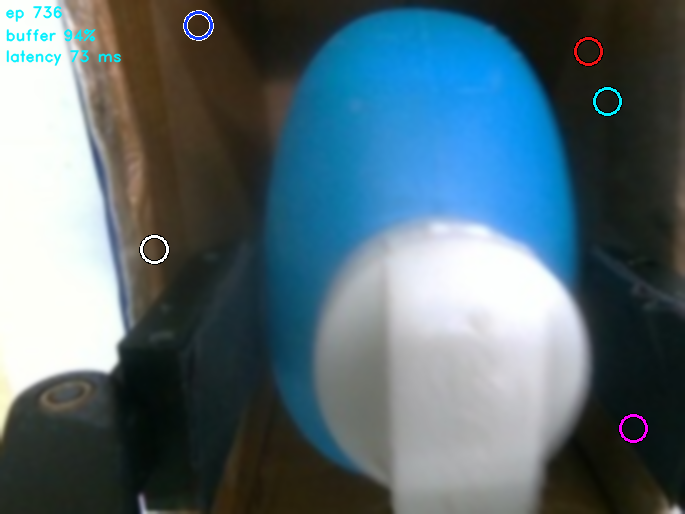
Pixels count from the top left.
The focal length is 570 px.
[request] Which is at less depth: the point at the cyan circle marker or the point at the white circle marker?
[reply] point at the white circle marker
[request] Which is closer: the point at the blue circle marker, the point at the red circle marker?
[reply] point at the red circle marker
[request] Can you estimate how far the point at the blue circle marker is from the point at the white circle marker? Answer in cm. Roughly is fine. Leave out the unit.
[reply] 8
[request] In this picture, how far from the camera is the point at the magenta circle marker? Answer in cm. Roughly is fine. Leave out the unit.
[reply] 8
